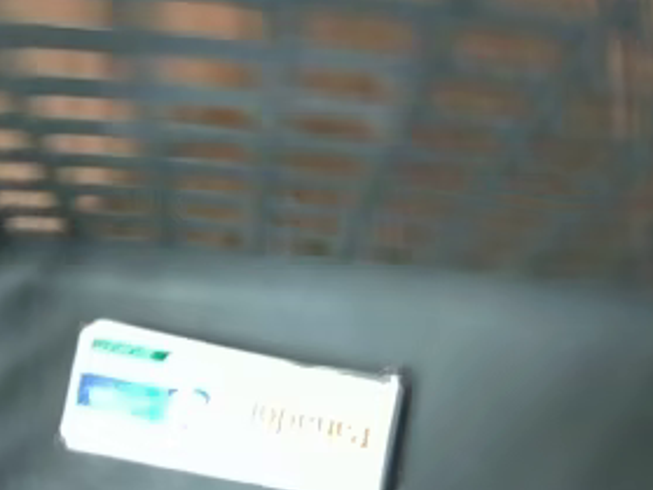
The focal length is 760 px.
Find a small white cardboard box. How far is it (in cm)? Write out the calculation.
Location: (181, 404)
Opposite edges: (72, 380), (393, 443)
Size in the image = √((393 - 72)² + (443 - 380)²) = 327 px
Physical size ≈ 13.0 cm
Distance from the camera = focal length × physical size / size in the image = 760 × 13.0 / 327 = 30.2 cm
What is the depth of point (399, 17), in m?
0.18
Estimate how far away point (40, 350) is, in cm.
31.8
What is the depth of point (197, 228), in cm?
30.8
